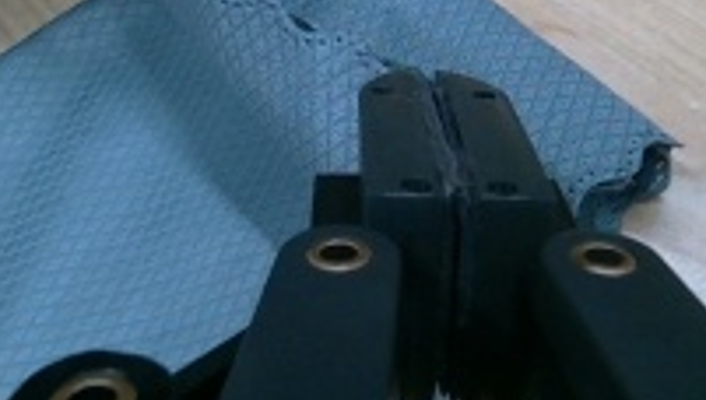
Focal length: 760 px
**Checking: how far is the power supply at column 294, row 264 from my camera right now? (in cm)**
Not in this picture.

**Quick one: depth of the spot at pixel column 265, row 64? (in cm)**
12.5

**Where in the image do you see the cloth, and how far from the camera (in cm)?**
column 61, row 219, 14.3 cm

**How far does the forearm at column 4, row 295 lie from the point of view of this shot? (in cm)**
Forearm not found.

**Work out how far the spot at pixel column 184, row 296 is from the camera's viewpoint. (in cm)**
12.7

